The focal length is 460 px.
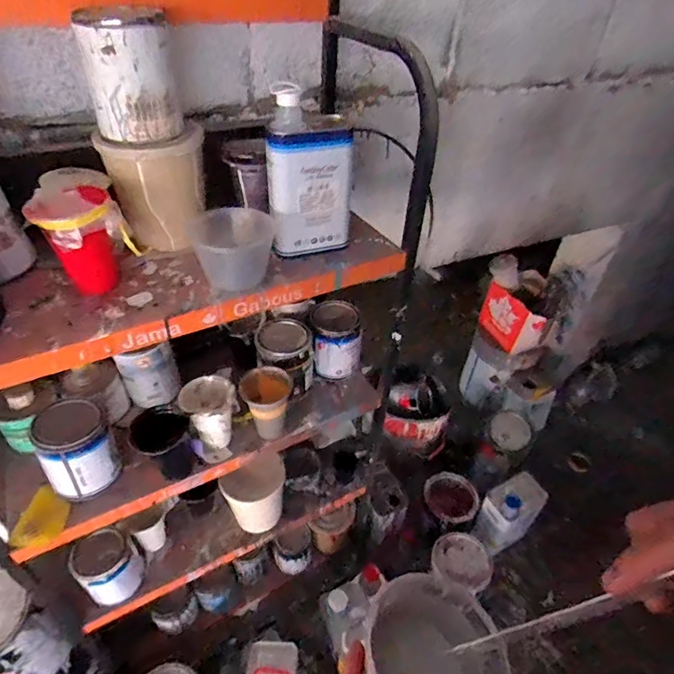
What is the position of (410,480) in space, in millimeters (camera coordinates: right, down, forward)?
(226, 441, 1411)

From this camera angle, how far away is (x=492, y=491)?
1.34 meters

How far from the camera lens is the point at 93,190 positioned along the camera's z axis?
554 mm

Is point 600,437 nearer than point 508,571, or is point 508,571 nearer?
point 508,571

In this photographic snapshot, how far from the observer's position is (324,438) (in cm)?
116.7

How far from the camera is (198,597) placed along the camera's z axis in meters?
1.15

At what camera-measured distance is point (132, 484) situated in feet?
2.48

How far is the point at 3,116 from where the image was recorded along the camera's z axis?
0.65 m

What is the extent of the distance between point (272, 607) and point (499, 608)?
0.64 meters

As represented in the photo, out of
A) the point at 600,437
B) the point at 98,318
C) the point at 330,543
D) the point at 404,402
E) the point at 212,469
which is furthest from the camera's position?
the point at 600,437

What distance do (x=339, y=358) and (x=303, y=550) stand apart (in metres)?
0.64

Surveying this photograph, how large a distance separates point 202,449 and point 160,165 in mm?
455

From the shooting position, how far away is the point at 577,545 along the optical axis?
1.44 metres

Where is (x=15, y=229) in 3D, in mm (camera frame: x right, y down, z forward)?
(-417, -139, 592)

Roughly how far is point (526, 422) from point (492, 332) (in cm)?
34.0

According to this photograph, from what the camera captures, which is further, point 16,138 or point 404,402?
point 404,402

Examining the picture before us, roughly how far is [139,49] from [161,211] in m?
0.19

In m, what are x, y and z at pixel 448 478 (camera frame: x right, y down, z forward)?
(0.340, 0.431, 1.391)

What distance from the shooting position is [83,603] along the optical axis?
2.967 feet

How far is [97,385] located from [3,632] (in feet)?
1.37

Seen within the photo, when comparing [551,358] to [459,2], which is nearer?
[459,2]

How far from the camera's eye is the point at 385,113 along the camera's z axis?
89.9 cm

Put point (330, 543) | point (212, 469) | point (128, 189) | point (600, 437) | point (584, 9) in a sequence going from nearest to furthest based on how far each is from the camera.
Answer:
point (128, 189) < point (212, 469) < point (584, 9) < point (330, 543) < point (600, 437)
